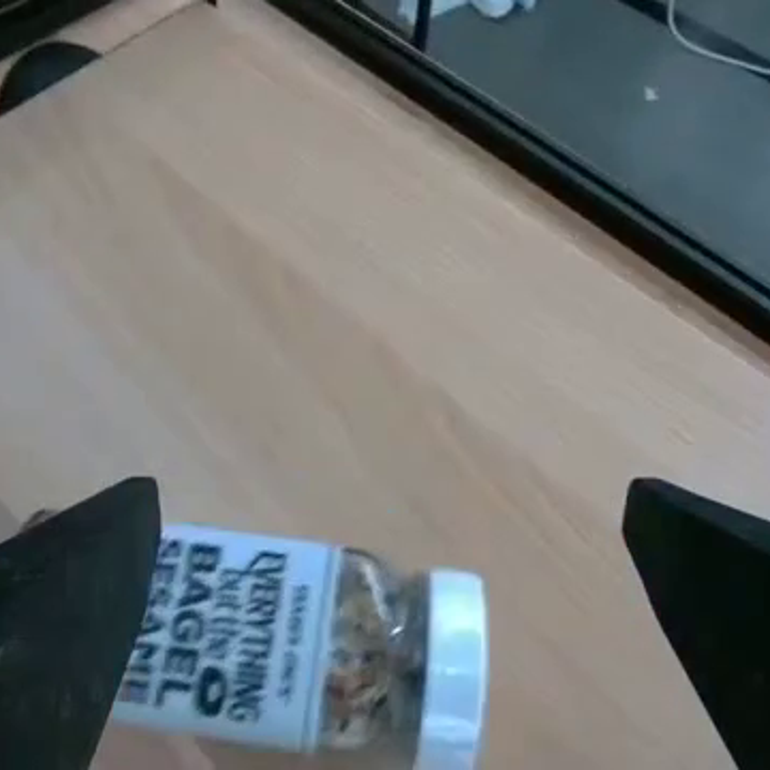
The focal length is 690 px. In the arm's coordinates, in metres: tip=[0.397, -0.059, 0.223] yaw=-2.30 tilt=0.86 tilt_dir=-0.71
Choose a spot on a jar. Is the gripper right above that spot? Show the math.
Jar: pixel (296, 632)
Going straight down, the gripper lands at: (384, 578)
Offset right in the picture ~ -0.019 m
Offset up in the picture ~ -0.012 m
Picture right, in the arm's axes = (cos(yaw), sin(yaw)) = (cos(-2.30), sin(-2.30)) = (-0.666, -0.746)
Picture up, in the arm's axes = (-sin(yaw), cos(yaw)) = (0.746, -0.666)
Move = offset right * picture right + offset up * picture up = -0.019 * (-0.666, -0.746) + (-0.012) * (0.746, -0.666) = (0.004, 0.022) m
Goal = tip + move = (0.397, -0.059) + (0.004, 0.022) = (0.401, -0.037) m
Length of the move = sqrt(0.004**2 + 0.022**2) = 0.022 m
Lined up (within 0.02 m)? 0.022 >= 0.02, so no
